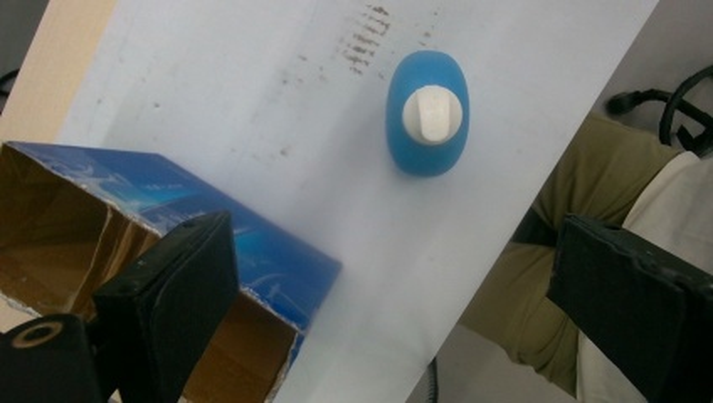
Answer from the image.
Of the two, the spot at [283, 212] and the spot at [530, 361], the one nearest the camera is the spot at [283, 212].
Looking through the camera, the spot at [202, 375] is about 11.2 in away.
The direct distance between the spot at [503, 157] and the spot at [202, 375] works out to 13.6 in.
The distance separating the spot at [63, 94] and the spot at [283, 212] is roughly 11.6 in.
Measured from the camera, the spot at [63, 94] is 16.6 in away.
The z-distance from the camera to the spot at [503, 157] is 15.1 in.
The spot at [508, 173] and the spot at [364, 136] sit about 6.2 in from each other.
